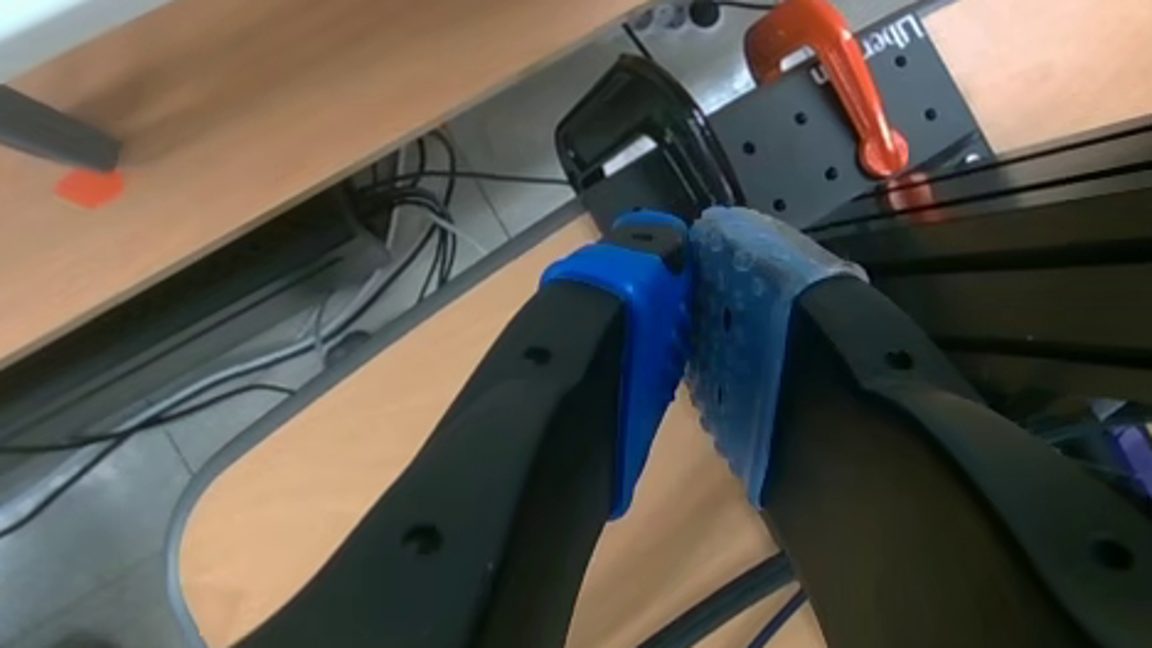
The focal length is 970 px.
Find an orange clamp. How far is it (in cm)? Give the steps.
Position in the image: (835, 72)
Endpoints: (766, 15), (907, 156)
Apparent size = √((907 - 766)² + (156 - 15)²) = 199 px
Physical size ≈ 10.1 cm
Distance = focal length · physical size / apparent size = 970 · 10.1 / 199 = 49.2 cm
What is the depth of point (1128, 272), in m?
0.23
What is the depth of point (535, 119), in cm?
119.6
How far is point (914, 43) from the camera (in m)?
0.48
